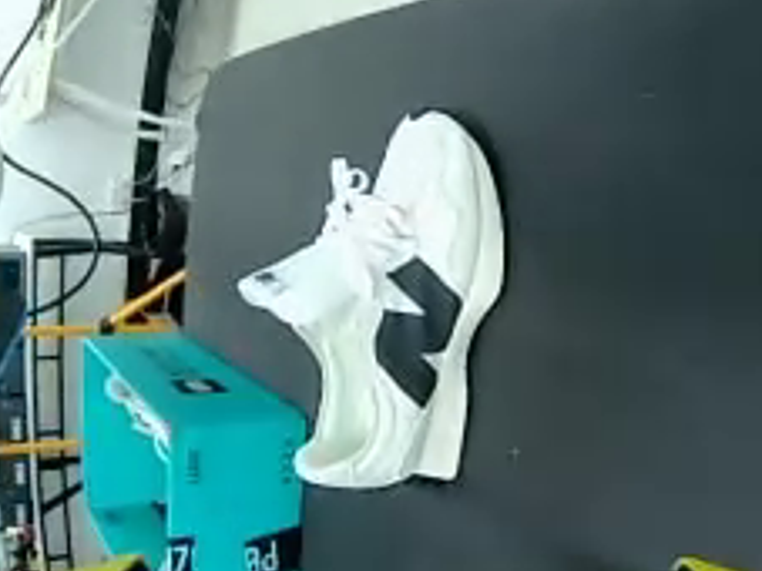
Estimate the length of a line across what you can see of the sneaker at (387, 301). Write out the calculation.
Real span ≈ 25.4 cm
Endpoints: (343, 164), (444, 477)
Apparent span = √((444 - 343)² + (477 - 164)²) = 329 px
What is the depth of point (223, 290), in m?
0.905
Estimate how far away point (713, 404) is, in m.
0.380
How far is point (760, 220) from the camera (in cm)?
35.5
